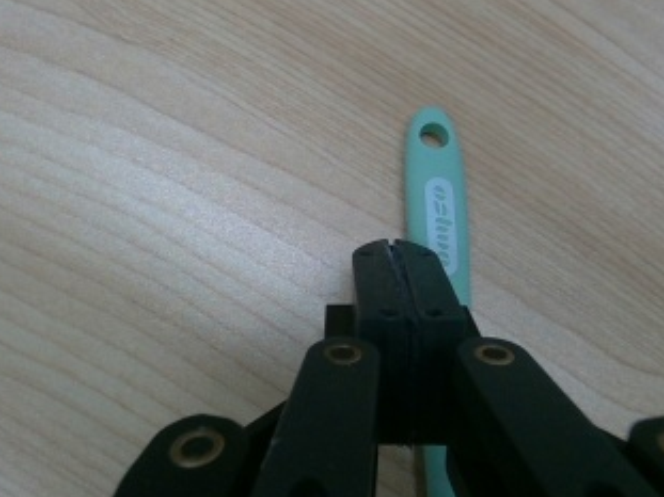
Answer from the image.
Give the depth of the mint green handle at (440, 212) relative to the camera.
A: 5.7cm
B: 11.5cm
C: 8.1cm
D: 16.3cm
=> B
Give the depth of the spot at (86, 402) relative to the camera.
A: 6.3cm
B: 10.5cm
=> B
Give the depth of the spot at (90, 257) relative to the camera.
A: 11.3cm
B: 24.6cm
C: 2.4cm
D: 5.2cm
=> A
